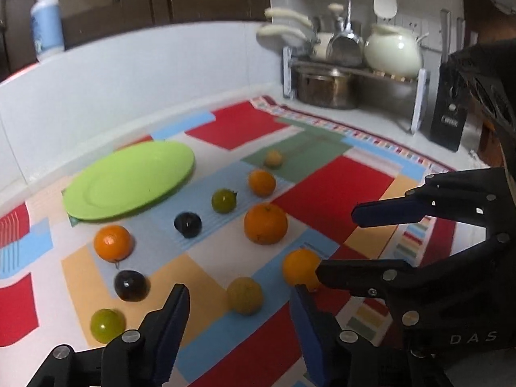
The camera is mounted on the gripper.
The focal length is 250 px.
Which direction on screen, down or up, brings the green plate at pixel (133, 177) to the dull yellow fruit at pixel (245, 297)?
down

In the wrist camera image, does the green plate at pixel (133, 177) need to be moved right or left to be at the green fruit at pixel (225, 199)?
right

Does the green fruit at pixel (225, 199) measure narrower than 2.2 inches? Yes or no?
yes

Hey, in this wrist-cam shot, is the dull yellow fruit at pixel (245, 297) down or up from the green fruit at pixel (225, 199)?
down

